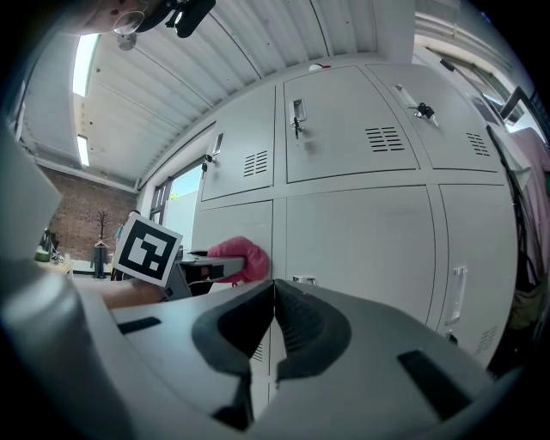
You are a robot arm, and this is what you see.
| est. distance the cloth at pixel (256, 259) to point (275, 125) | 13.4 in |
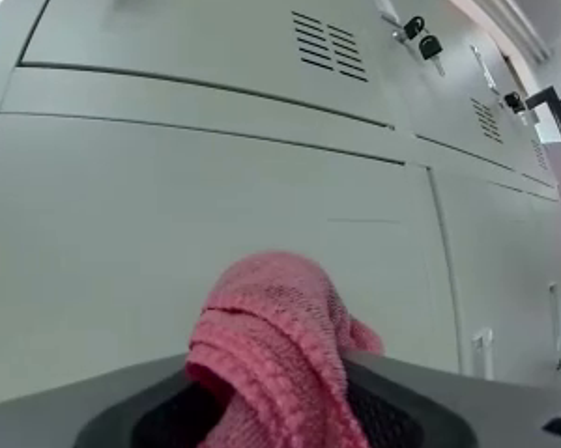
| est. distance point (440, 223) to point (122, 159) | 9.2 in |
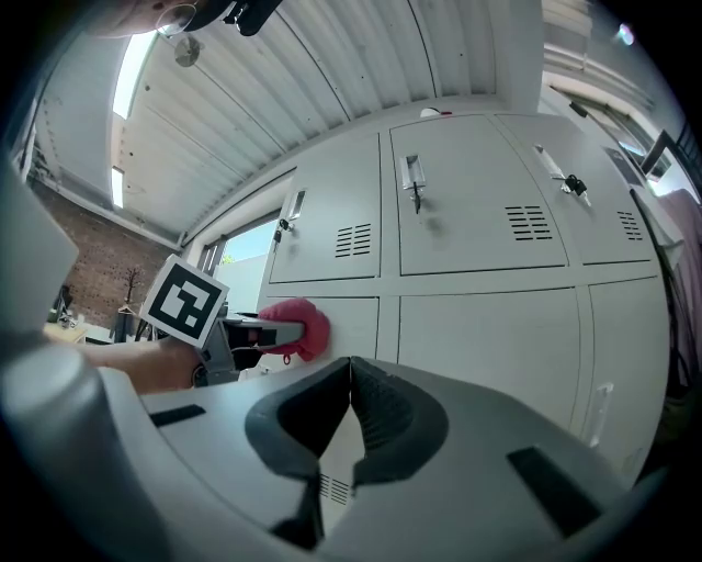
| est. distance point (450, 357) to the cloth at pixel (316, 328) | 7.4 in |
